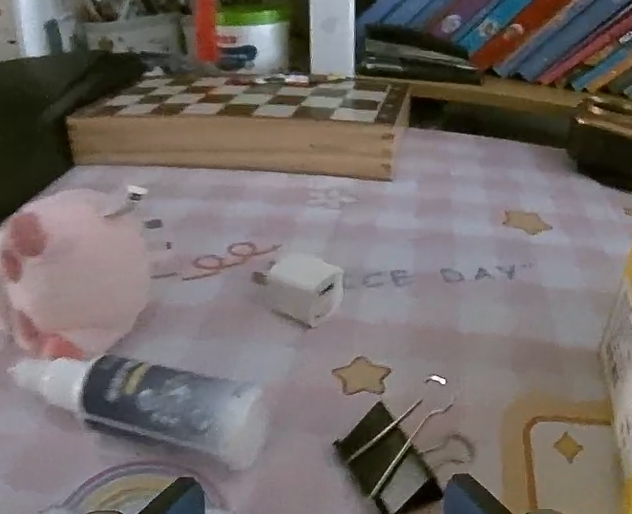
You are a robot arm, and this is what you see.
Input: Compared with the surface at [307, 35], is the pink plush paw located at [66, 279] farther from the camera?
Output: No.
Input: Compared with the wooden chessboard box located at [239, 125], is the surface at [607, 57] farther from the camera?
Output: Yes.
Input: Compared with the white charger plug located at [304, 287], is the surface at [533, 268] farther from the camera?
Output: Yes.
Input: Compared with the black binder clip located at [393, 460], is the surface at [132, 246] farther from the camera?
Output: Yes.
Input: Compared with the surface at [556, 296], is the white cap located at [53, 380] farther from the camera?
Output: No.
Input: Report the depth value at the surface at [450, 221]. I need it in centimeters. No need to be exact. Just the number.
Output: 40
